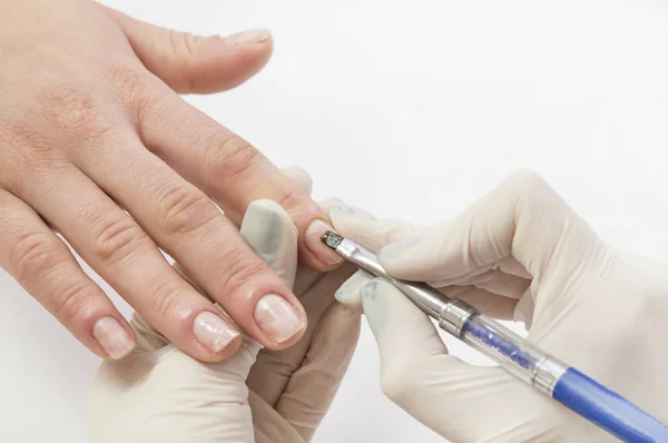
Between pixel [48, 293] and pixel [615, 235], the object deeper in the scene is pixel [615, 235].
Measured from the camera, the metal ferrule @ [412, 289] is 29.8 cm away.
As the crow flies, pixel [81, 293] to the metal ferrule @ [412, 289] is 10.0 cm.
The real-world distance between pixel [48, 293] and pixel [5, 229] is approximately 2.7 cm.
